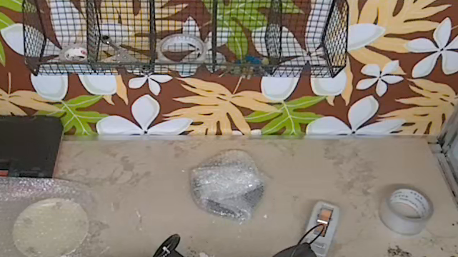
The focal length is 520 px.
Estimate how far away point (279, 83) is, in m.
1.16
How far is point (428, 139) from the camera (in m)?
1.26
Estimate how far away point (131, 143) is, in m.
1.23
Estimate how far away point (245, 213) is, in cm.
106.8
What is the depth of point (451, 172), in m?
1.23
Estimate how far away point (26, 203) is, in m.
1.09
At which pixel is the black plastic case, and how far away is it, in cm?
(11, 145), 121.0 cm
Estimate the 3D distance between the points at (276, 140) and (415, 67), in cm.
33.3
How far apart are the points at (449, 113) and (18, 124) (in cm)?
99.9
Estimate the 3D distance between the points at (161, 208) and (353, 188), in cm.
42.3
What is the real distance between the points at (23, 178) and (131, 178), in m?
0.23
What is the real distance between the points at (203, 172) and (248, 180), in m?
0.10
